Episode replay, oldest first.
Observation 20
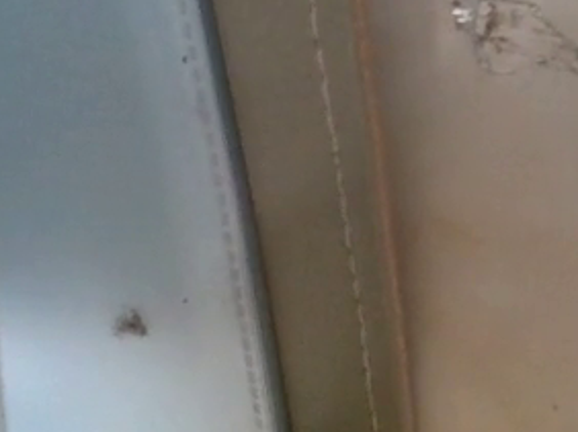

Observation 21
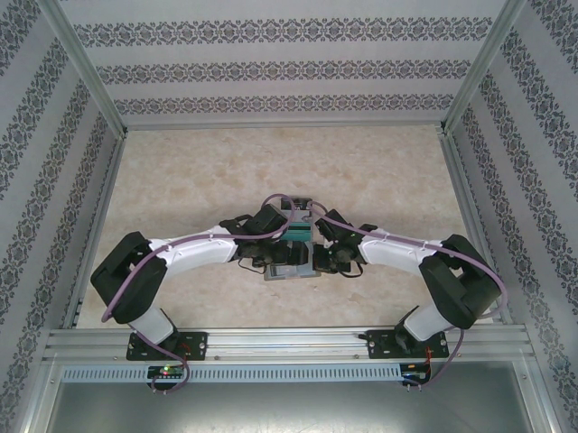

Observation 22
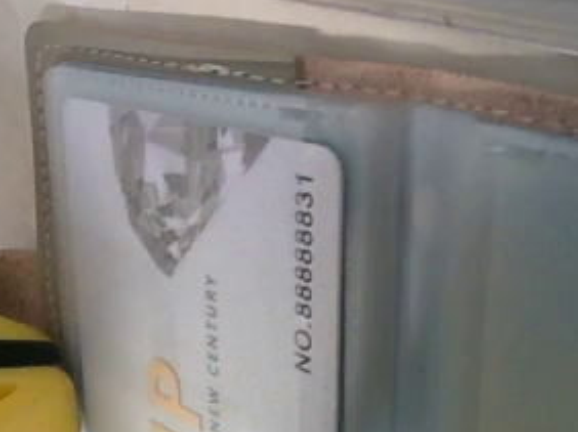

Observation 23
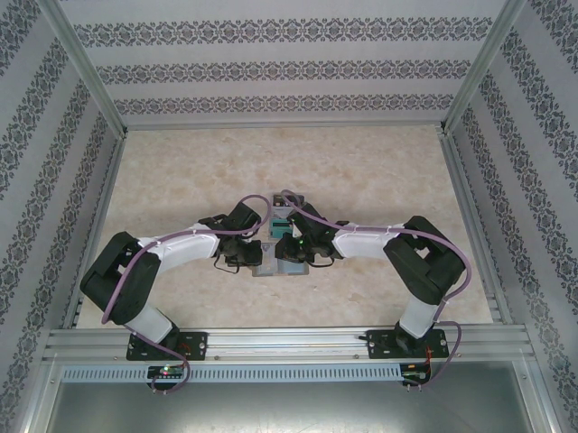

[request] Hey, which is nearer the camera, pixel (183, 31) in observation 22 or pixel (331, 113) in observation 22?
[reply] pixel (331, 113) in observation 22
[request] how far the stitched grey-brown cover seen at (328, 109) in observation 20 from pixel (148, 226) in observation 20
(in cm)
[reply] 2.2
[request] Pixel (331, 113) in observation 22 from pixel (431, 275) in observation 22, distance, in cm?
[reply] 2.1
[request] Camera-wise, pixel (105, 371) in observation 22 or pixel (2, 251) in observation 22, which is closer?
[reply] pixel (105, 371) in observation 22
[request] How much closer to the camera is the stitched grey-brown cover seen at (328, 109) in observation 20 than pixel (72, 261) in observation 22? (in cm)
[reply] 5.7
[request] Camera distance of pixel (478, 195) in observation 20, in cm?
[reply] 7.8
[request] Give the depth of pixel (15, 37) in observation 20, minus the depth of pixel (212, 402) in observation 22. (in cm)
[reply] -3.4
